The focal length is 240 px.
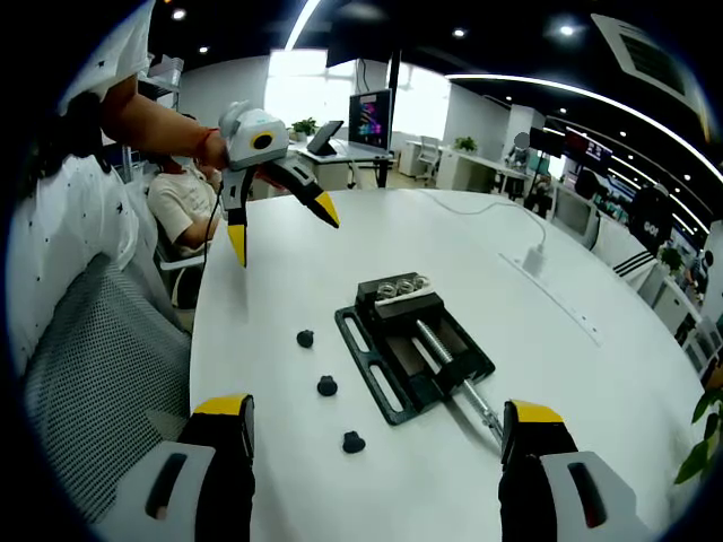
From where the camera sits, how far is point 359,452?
0.16 meters

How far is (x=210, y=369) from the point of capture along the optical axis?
0.20 metres

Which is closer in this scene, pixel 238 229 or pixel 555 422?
pixel 555 422

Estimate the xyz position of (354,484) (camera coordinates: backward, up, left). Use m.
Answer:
(-0.138, -0.153, 0.013)

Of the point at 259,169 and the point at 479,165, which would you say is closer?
the point at 259,169

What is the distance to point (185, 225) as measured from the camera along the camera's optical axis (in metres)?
0.64

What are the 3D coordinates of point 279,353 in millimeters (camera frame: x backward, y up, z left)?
(-230, -71, 95)

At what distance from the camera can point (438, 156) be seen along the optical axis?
3.23m

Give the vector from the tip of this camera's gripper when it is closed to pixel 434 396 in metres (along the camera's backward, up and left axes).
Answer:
(-0.063, -0.034, -0.051)

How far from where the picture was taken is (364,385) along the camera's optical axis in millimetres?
213

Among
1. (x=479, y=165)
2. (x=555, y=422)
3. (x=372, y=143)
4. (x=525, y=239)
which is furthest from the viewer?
(x=479, y=165)

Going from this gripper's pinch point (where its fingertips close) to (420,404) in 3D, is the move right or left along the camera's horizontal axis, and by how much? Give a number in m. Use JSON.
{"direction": "right", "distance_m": 0.038}

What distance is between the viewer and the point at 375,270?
0.36 metres

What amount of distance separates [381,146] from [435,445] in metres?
0.81

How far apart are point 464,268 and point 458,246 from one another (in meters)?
0.08

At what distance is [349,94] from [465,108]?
2.42m

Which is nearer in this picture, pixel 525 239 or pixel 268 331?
pixel 268 331

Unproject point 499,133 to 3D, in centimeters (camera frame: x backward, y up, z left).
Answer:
(-422.0, 360.3, -304.1)

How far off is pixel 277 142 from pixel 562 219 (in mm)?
1997

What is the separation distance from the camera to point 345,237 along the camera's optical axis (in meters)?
0.44

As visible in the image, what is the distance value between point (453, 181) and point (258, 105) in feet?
11.10

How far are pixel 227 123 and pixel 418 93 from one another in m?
4.75

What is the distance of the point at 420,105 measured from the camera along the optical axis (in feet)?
11.48

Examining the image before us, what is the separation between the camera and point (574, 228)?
4.191 feet

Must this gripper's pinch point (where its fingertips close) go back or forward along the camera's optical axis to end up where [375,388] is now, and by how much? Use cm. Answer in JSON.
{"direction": "forward", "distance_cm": 8.0}

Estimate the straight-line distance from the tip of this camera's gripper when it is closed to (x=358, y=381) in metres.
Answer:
0.10

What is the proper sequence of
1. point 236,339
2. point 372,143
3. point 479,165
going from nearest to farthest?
point 236,339, point 372,143, point 479,165
